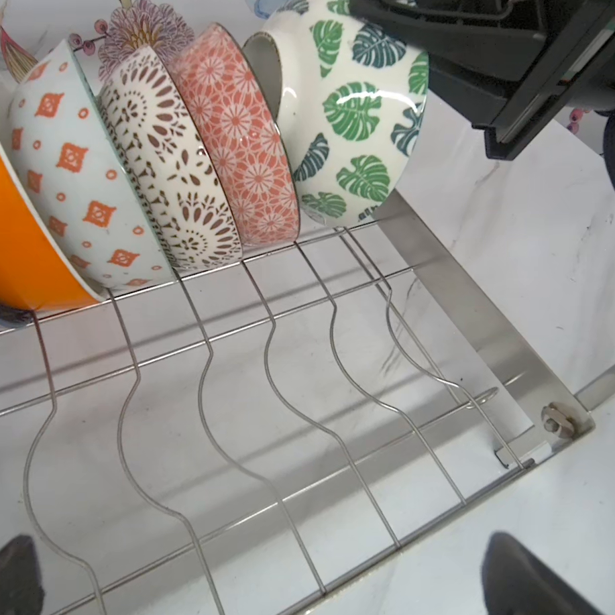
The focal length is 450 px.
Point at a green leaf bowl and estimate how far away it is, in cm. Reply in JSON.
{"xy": [350, 123], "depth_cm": 19.5}
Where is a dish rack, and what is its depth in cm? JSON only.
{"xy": [474, 324], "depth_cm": 24.3}
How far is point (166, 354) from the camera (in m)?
0.266
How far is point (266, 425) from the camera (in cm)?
25.2
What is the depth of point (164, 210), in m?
0.202
